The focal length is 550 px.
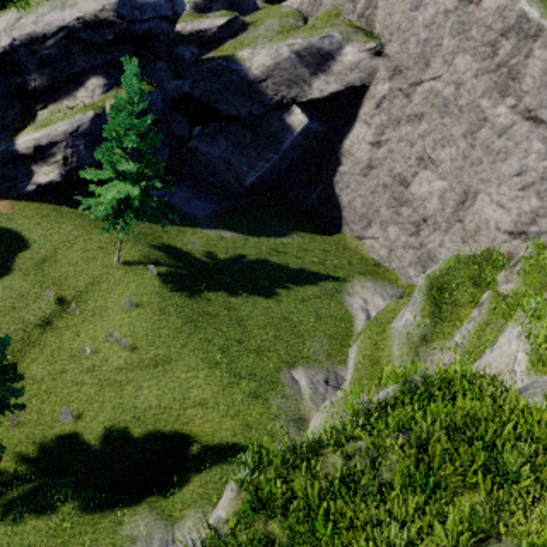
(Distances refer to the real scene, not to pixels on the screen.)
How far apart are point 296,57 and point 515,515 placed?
29378 mm

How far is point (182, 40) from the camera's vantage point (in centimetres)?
3121

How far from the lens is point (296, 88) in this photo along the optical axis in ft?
114

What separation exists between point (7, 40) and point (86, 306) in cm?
1522

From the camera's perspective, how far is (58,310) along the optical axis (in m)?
26.3

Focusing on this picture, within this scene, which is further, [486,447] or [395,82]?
[395,82]

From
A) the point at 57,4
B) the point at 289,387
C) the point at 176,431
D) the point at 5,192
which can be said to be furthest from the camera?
the point at 5,192

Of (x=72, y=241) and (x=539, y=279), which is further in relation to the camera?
(x=72, y=241)

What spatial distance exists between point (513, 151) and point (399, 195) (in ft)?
26.8

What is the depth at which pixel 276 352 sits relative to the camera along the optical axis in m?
26.2

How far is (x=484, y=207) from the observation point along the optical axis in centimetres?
2885

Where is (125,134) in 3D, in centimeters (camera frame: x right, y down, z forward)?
(-730, -686, 2557)

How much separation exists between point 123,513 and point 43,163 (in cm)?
2117

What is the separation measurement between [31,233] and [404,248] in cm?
2181

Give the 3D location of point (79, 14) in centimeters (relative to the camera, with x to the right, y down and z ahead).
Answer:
(-1013, -1352, 2646)

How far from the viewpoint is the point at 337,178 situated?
1502 inches

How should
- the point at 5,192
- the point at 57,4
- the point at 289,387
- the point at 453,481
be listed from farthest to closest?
the point at 5,192 > the point at 57,4 > the point at 289,387 > the point at 453,481

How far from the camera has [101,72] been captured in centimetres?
2900

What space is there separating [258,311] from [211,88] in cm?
1524

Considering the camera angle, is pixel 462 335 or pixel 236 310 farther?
pixel 236 310

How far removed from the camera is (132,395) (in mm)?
23181

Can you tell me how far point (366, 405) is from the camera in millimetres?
16070

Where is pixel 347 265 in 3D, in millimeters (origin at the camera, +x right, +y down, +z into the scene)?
(4333, -619, 34917)
